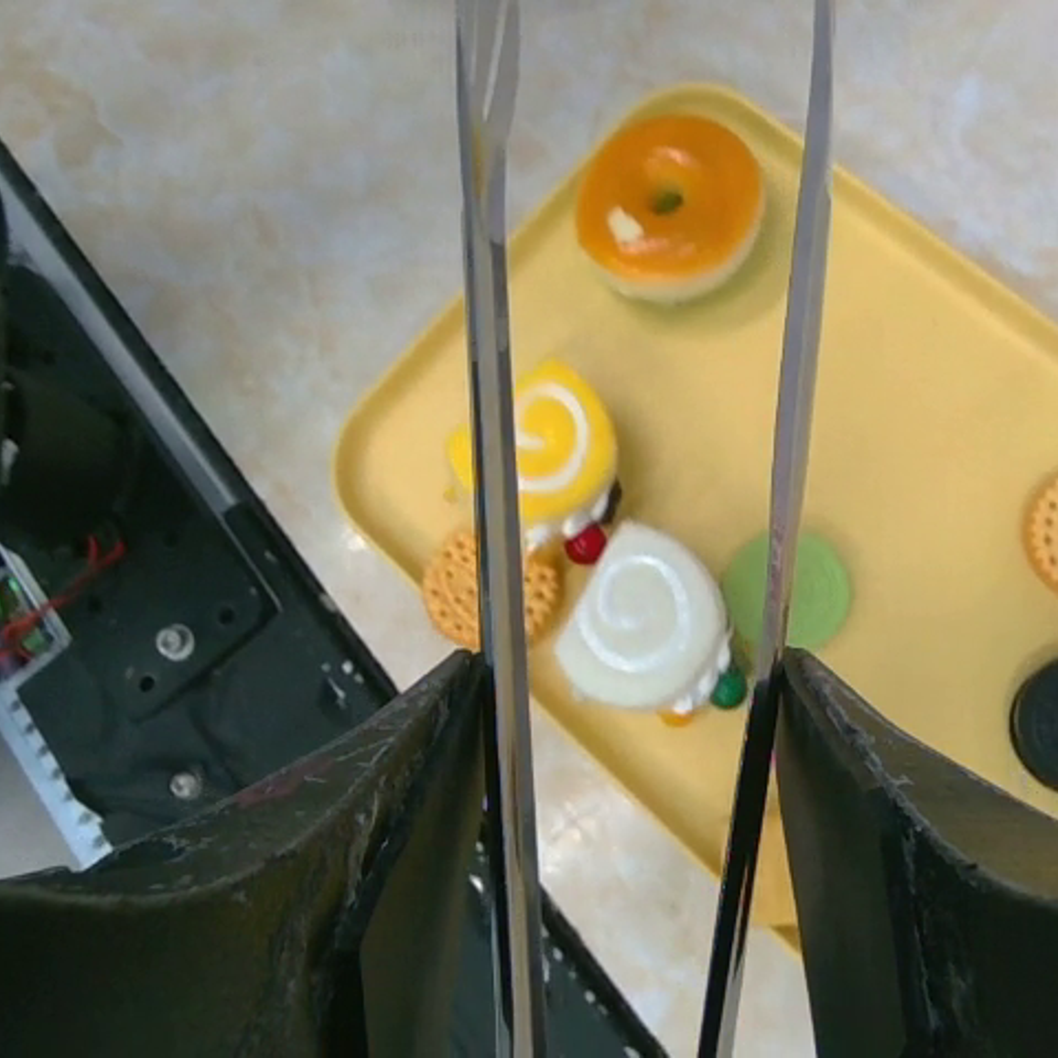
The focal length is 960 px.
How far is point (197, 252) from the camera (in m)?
0.40
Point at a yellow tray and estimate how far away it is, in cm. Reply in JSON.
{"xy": [957, 397], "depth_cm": 34.1}
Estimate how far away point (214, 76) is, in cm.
41.5
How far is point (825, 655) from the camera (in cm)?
33.3
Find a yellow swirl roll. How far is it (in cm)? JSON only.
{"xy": [543, 441], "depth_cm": 32.0}
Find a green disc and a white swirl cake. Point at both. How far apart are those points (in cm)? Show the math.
Green disc: pixel (805, 596), depth ≈ 33.2 cm
White swirl cake: pixel (644, 618), depth ≈ 31.0 cm
Offset across the image ≈ 5.6 cm
Depth offset = 33.2 − 31.0 = 2.2 cm
Distance = √(offset across the image² + depth offset²) = √(5.6² + 2.2²) = 6.0 cm
